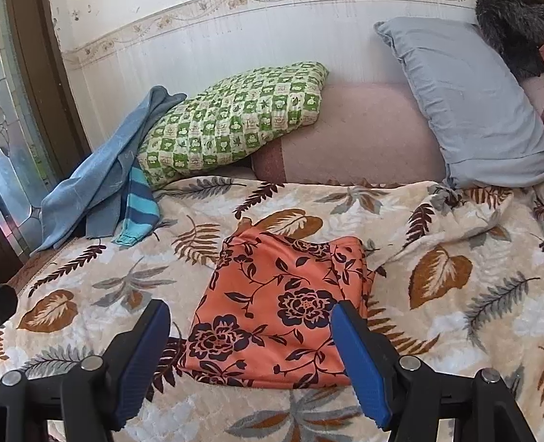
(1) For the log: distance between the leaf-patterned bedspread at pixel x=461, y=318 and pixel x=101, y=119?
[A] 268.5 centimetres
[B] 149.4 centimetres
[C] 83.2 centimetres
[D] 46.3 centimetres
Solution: [B] 149.4 centimetres
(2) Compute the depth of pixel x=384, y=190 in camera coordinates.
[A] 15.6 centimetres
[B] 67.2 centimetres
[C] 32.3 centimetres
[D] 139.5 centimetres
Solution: [B] 67.2 centimetres
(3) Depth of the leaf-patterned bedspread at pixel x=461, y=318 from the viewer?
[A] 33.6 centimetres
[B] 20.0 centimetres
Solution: [A] 33.6 centimetres
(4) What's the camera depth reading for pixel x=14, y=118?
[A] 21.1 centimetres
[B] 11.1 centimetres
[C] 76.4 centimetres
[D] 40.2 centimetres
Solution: [C] 76.4 centimetres
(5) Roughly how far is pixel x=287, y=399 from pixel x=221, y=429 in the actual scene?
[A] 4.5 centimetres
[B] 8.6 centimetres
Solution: [B] 8.6 centimetres
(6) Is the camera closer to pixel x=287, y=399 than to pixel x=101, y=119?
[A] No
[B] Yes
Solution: [B] Yes
